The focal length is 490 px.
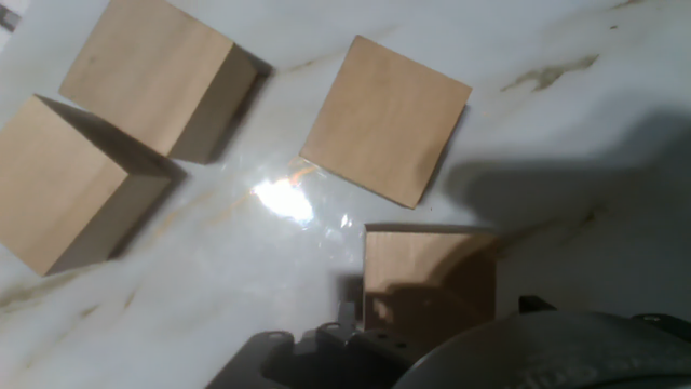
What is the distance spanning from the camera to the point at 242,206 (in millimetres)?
277

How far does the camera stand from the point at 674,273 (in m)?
0.273

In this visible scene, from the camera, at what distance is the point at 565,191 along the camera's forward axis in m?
0.274

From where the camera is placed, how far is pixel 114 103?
0.723 ft

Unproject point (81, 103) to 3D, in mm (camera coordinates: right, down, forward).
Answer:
(-122, -42, 220)

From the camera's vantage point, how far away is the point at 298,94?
0.276 meters

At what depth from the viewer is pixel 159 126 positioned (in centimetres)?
22.0

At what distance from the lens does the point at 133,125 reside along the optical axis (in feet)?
0.722

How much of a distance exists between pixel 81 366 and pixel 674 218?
13.49 inches

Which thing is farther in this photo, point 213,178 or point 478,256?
point 213,178

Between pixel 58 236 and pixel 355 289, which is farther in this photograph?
pixel 355 289

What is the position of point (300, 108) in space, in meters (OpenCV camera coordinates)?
(-0.029, -0.050, 0.276)

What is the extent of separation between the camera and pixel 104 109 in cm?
22.0

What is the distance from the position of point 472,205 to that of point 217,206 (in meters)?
0.144

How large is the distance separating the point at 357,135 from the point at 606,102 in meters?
0.152

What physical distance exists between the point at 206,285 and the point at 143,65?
0.123 metres

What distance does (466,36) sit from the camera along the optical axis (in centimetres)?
27.5

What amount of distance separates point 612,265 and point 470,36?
0.494 ft

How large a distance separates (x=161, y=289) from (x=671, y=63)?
313 mm

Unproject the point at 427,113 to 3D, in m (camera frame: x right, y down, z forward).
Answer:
(0.033, -0.037, 0.218)
